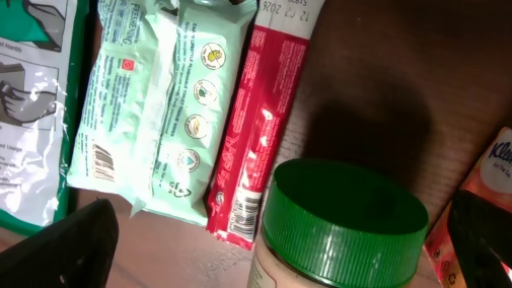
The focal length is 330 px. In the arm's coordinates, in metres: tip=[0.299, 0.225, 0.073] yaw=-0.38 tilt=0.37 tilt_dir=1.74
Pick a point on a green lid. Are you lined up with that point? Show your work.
Green lid: pixel (345, 221)
Going straight down, the gripper lands at: (293, 184)
Error right in the image ~ 0.020 m
Error up in the image ~ -0.008 m
Image right, in the arm's axes = (cos(yaw), sin(yaw)) = (cos(-0.38), sin(-0.38)) = (0.929, -0.371)
Image up, in the arm's axes = (-sin(yaw), cos(yaw)) = (0.371, 0.929)
Move = error right * image right + error up * image up = 0.020 * (0.929, -0.371) + (-0.008) * (0.371, 0.929) = (0.016, -0.015) m
Target = tip + move = (0.299, 0.225) + (0.016, -0.015) = (0.315, 0.210) m
Distance to move = sqrt(0.016**2 + (-0.015)**2) = 0.022 m
Lined up (within 0.02 m)? 0.022 >= 0.02, so no
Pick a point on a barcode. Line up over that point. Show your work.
Barcode: pixel (103, 164)
Going straight down, the gripper lands at: (293, 184)
Error right in the image ~ -0.106 m
Error up in the image ~ -0.008 m, ignoring height (the point only appears above the landing spot because of the viewpoint)
Image right, in the arm's axes = (cos(yaw), sin(yaw)) = (cos(-0.38), sin(-0.38)) = (0.929, -0.371)
Image up, in the arm's axes = (-sin(yaw), cos(yaw)) = (0.371, 0.929)
Move = error right * image right + error up * image up = -0.106 * (0.929, -0.371) + (-0.008) * (0.371, 0.929) = (-0.101, 0.032) m
Target = tip + move = (0.299, 0.225) + (-0.101, 0.032) = (0.198, 0.257) m
Distance to move = sqrt((-0.101)**2 + 0.032**2) = 0.106 m
Lined up already (within 0.02 m)? 0.106 >= 0.02, so no
